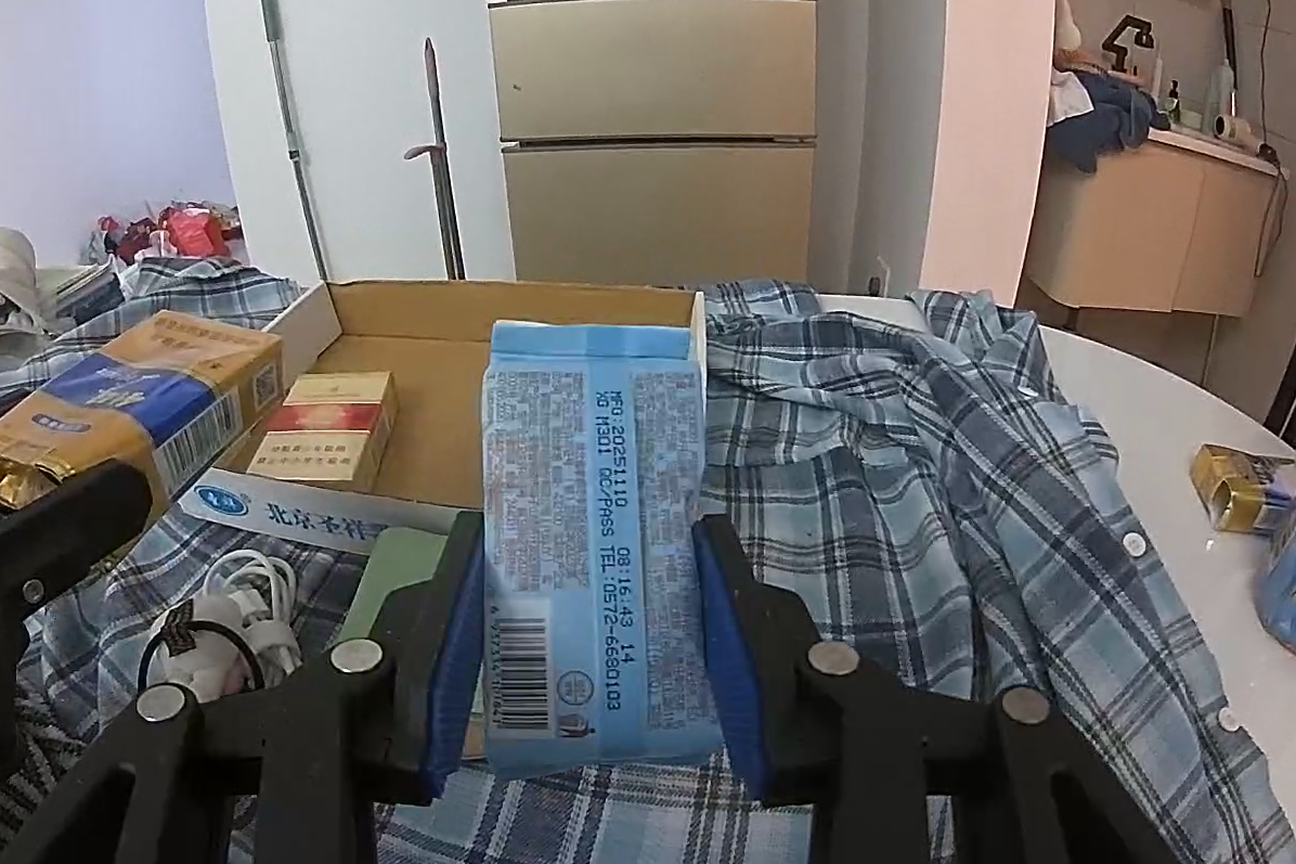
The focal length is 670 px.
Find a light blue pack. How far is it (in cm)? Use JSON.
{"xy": [593, 504], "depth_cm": 10.9}
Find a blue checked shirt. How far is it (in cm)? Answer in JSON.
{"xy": [967, 493], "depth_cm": 25.4}
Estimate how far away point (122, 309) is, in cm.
40.2
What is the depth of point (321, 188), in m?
1.677
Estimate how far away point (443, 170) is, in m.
1.286
